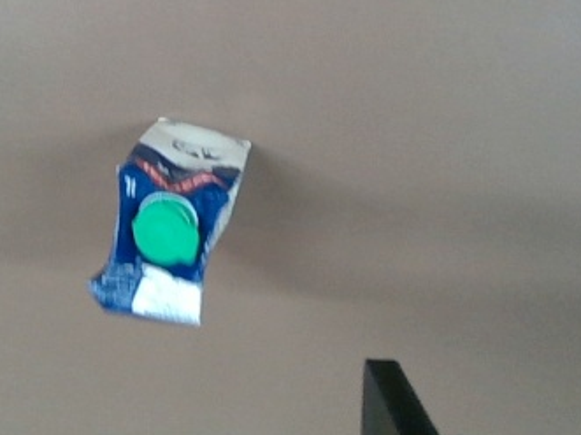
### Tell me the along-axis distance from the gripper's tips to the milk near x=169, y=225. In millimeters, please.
171

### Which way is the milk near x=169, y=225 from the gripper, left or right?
left

